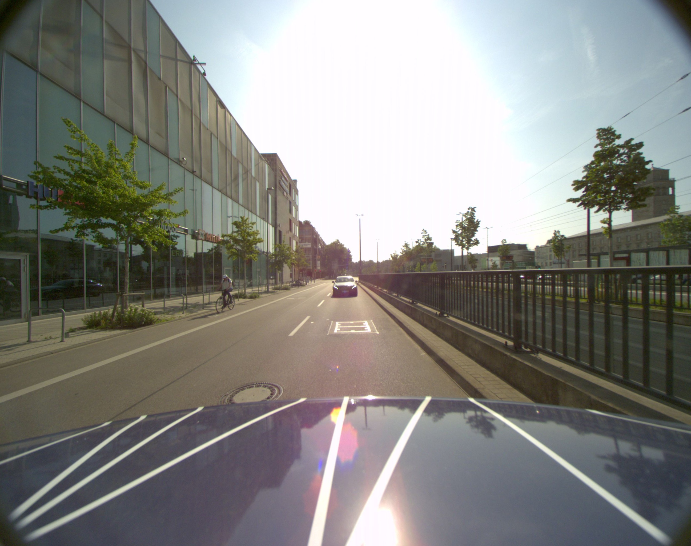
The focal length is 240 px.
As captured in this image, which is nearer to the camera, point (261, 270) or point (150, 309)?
point (150, 309)

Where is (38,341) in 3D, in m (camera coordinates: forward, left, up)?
(6.72, 8.53, -1.81)

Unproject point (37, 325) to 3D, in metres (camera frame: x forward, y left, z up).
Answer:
(8.59, 10.94, -1.76)

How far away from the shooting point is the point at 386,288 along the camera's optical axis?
44.2ft

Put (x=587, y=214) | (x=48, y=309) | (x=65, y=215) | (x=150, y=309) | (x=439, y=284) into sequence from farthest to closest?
(x=48, y=309), (x=150, y=309), (x=587, y=214), (x=65, y=215), (x=439, y=284)

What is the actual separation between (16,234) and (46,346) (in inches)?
313

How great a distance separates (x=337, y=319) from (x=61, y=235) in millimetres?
8763

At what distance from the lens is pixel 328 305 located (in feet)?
43.9

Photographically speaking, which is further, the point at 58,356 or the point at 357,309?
the point at 357,309

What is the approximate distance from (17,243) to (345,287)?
15712 mm

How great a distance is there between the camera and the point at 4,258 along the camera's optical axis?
798cm

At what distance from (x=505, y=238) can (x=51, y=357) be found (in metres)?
46.5

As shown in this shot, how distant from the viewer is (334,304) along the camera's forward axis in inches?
543

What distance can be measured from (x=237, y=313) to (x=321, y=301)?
201 inches

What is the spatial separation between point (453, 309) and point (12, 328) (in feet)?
45.1

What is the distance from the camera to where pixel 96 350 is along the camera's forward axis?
6127mm

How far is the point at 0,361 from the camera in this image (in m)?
5.29

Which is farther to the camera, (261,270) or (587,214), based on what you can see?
(261,270)

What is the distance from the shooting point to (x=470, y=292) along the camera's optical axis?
413 cm

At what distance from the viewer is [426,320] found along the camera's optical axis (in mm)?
5926

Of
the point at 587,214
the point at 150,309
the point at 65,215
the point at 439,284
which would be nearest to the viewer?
the point at 439,284

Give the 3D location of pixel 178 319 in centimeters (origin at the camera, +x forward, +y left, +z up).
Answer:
(1014, 704, -182)

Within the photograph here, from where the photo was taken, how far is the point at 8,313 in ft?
38.8
